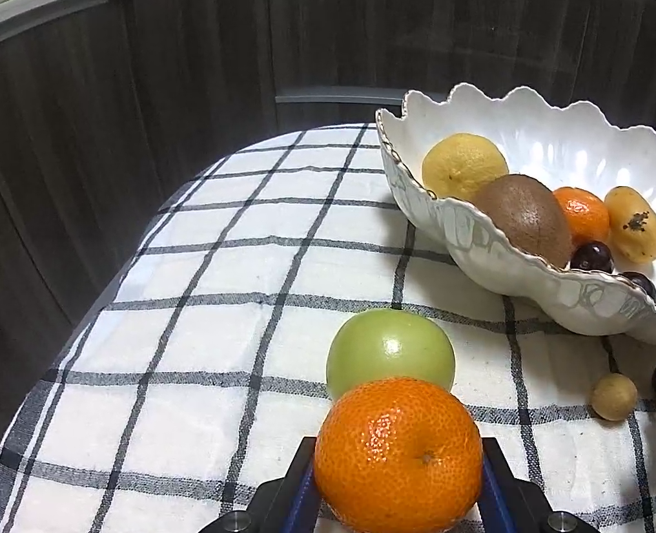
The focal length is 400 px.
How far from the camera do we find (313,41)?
2.344ft

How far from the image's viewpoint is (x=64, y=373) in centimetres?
18.8

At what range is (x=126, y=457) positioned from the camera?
0.147 metres

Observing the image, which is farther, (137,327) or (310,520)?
(137,327)

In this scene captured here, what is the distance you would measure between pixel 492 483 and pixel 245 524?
5.9cm

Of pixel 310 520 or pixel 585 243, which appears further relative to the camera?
pixel 585 243

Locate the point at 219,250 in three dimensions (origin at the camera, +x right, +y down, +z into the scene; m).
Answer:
(-0.072, -0.012, 0.257)

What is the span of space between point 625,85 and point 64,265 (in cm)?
120.0

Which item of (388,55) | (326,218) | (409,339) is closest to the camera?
(409,339)

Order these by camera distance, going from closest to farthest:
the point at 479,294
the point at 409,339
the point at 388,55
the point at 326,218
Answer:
the point at 409,339, the point at 479,294, the point at 326,218, the point at 388,55

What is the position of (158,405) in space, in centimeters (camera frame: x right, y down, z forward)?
(-8.3, 6.1, 16.8)

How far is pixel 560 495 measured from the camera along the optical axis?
117 mm

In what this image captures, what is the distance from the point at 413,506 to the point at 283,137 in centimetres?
39.4

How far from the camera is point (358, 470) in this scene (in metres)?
0.083

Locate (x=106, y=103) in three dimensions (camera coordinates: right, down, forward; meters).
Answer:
(-0.533, -0.408, 0.786)

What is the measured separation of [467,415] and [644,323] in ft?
0.323

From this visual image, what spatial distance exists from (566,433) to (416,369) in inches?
3.18

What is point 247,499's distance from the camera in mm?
131

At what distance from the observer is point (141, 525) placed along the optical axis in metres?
0.122

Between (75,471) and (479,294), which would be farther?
(479,294)

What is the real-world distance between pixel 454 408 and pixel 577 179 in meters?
0.300

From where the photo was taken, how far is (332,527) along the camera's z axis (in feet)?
0.395

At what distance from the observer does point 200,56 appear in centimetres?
78.3
